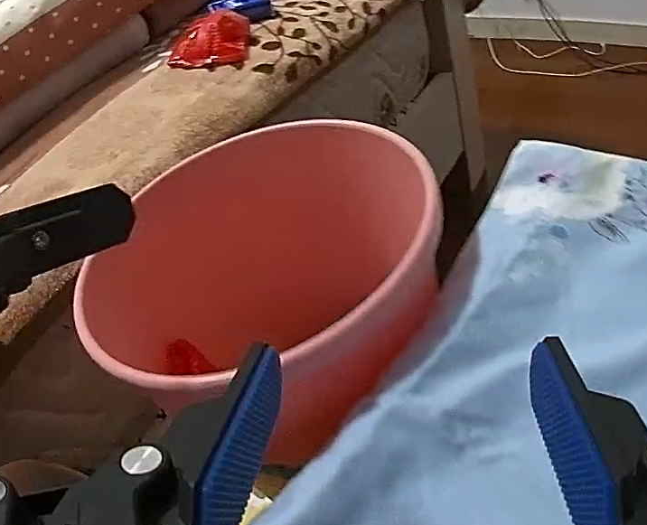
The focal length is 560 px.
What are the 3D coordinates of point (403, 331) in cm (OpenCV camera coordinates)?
(3.7, 3.3, 26.2)

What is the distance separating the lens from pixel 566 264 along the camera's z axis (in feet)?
0.89

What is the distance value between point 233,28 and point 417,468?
21.20 inches

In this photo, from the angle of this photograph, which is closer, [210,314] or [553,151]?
[553,151]

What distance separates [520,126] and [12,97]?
112.6 cm

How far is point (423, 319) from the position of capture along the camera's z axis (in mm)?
270

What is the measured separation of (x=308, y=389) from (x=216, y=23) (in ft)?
1.60

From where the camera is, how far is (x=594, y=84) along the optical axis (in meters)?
1.31

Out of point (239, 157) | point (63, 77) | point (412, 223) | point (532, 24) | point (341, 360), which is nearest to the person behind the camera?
point (341, 360)

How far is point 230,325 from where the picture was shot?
444 millimetres

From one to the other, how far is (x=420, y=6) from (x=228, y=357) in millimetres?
658

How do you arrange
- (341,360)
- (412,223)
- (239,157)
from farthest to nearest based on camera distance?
(239,157) > (412,223) > (341,360)

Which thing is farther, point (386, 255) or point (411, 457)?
point (386, 255)

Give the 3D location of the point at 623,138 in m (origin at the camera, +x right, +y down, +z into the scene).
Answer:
(0.684, -0.279, 1.120)

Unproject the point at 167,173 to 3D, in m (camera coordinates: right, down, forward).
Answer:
(-0.114, -0.062, 0.391)

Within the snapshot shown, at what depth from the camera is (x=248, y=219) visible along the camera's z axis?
0.42 metres

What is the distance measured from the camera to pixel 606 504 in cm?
7.1

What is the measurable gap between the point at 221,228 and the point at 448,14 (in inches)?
26.41

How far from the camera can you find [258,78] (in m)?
0.57

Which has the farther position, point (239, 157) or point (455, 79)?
point (455, 79)

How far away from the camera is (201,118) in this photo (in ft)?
1.70

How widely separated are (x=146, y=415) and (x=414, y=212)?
1.128ft

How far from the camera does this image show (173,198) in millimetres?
395
